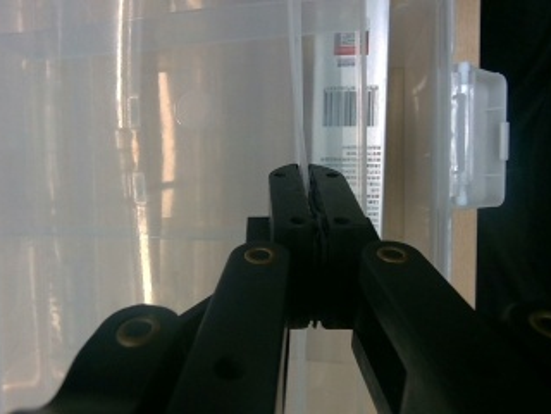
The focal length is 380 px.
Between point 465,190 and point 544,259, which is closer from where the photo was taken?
point 465,190

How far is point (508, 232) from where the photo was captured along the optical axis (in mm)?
303

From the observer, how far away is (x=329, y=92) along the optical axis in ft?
0.590

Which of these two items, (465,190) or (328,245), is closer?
(328,245)

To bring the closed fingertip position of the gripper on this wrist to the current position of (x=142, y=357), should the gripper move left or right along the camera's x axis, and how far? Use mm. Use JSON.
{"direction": "left", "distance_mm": 25}

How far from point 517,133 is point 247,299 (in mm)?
318

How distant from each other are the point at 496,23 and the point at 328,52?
0.691 feet

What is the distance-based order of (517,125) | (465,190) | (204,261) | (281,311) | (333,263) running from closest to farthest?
(281,311), (333,263), (465,190), (204,261), (517,125)

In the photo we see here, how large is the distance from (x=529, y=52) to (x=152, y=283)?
13.42 inches

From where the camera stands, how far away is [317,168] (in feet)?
0.447

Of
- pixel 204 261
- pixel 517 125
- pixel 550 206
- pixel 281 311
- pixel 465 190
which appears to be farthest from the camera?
pixel 517 125

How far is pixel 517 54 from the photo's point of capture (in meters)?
0.298

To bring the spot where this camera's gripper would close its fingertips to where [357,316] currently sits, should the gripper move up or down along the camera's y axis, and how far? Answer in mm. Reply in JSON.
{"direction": "down", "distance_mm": 29}

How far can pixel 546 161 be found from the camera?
0.281 metres

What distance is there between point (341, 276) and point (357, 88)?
0.386ft

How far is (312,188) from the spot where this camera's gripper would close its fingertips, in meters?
0.019

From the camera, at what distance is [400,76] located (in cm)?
25.2

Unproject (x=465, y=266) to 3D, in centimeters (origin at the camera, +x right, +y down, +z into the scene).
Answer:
(13.0, 4.1, 25.4)

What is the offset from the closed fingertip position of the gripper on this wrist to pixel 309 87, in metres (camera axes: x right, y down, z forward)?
(0.011, -0.054, 0.075)

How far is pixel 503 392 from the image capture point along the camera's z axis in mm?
46

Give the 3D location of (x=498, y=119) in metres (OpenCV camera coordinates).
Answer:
(0.117, -0.046, 0.195)

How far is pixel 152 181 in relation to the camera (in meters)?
0.257

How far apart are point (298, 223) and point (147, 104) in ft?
0.651

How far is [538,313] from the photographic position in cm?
6.2

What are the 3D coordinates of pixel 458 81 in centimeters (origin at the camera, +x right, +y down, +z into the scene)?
(8.0, -5.4, 16.1)

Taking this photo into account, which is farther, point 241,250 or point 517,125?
point 517,125

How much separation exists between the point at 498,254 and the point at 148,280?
0.907 ft
